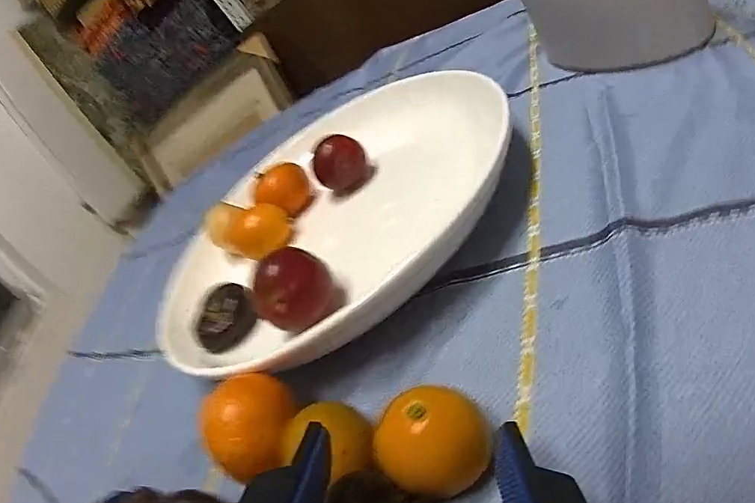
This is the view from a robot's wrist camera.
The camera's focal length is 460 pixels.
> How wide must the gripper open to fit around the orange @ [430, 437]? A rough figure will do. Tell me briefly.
The orange @ [430, 437]: about 35 millimetres.
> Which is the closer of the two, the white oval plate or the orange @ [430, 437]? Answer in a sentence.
That's the orange.
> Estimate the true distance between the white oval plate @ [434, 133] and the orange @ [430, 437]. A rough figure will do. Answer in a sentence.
I get 225 millimetres.
